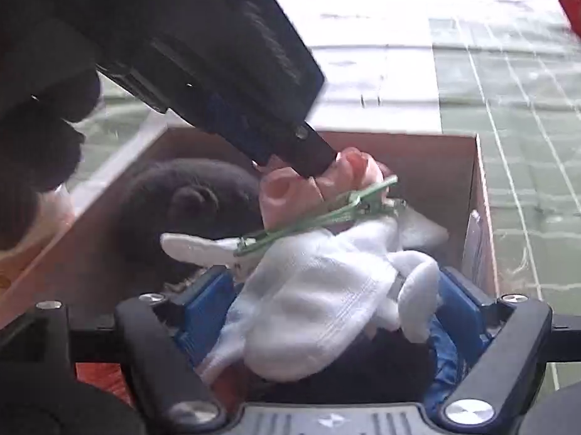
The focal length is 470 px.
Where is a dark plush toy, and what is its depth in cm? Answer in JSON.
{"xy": [198, 197], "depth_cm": 20.9}
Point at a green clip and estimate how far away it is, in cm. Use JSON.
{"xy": [369, 206], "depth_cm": 17.7}
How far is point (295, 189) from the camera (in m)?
0.185
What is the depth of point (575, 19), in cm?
68.2
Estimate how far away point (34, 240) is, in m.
0.186
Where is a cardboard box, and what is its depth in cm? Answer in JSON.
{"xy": [439, 169], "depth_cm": 25.6}
